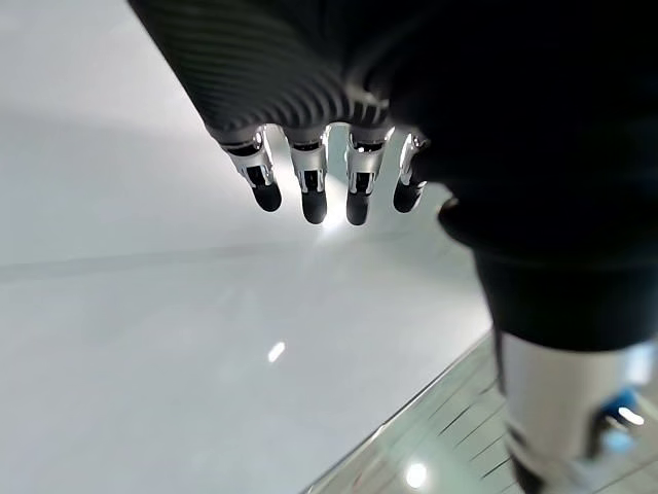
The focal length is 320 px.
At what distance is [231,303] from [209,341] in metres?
0.077

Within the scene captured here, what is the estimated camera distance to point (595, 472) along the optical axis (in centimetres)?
7.4

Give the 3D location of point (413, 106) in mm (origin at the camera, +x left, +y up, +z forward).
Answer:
(-15, 31, 63)

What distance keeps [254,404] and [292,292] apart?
22.6 cm

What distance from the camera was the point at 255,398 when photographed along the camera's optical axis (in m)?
0.569

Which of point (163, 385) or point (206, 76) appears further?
point (163, 385)

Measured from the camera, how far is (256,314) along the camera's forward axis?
616 mm

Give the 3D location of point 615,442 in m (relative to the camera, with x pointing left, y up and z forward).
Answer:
(-0.057, -0.036, 0.066)

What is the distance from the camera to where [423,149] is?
2.65 inches

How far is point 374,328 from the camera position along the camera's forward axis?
829mm

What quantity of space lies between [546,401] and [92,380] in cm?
54.2

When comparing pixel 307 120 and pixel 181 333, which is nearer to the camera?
pixel 307 120

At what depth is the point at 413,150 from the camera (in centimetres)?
7.4

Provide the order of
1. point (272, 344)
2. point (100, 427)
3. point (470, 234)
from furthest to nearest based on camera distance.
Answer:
point (272, 344) > point (100, 427) > point (470, 234)

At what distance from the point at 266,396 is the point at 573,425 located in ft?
1.926

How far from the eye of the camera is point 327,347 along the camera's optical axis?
714 millimetres

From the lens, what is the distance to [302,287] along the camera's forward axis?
27.78 inches

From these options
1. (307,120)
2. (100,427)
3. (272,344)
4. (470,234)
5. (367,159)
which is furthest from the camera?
(272,344)

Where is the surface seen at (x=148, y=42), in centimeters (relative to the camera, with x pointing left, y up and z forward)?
(28.3, 33.7, 48.7)

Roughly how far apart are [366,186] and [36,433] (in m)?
0.483

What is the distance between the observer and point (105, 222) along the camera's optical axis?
511mm

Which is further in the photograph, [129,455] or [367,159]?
[129,455]

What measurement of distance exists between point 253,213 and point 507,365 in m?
0.641
